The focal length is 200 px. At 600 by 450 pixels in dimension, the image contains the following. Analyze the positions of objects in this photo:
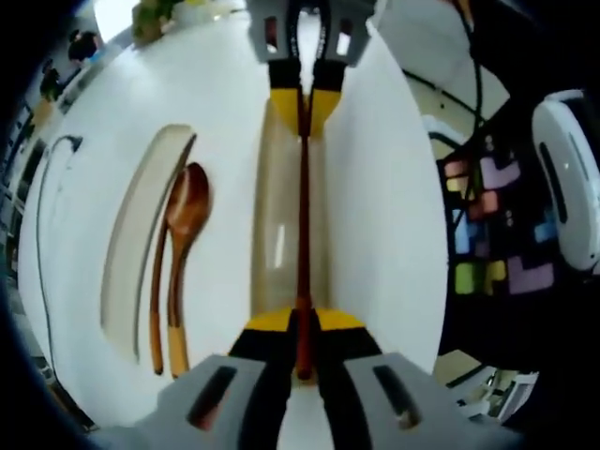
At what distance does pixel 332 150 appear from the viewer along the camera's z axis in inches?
6.68

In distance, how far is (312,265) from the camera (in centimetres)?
13.6

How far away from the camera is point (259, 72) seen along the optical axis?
205 mm

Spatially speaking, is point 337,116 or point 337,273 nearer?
point 337,273

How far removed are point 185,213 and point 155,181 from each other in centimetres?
6.6

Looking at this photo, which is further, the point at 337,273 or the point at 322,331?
the point at 337,273

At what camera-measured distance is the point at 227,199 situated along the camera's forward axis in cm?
14.6

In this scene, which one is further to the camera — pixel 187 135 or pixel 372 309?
pixel 187 135

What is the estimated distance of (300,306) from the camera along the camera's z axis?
11.9cm

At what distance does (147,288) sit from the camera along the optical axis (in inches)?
4.59

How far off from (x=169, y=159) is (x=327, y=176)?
156 millimetres

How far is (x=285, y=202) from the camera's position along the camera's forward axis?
0.492ft

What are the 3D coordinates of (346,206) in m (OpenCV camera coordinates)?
(0.032, -0.013, 0.154)

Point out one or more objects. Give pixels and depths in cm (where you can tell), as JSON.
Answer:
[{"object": "wooden spoon", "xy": [185, 210], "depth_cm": 12.8}, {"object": "black cable", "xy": [38, 216]}, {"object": "dark red-brown chopstick", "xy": [303, 216], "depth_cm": 13.8}, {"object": "open beige cutlery case", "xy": [277, 226], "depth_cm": 14.4}, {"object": "white table", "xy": [393, 206], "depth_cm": 15.9}]

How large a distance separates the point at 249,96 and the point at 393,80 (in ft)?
0.753

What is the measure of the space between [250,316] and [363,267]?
0.293ft

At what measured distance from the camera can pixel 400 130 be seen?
0.191 meters

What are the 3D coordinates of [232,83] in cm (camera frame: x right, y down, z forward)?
(-9.4, -18.0, 19.3)
